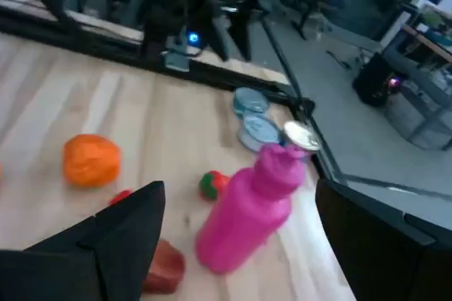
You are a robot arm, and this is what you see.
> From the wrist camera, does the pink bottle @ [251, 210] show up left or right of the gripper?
Going by the photo, right.
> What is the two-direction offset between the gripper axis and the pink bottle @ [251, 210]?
Go 0.7 in to the right and 3.5 in down.
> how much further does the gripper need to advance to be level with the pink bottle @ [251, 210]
5.0 in or so.
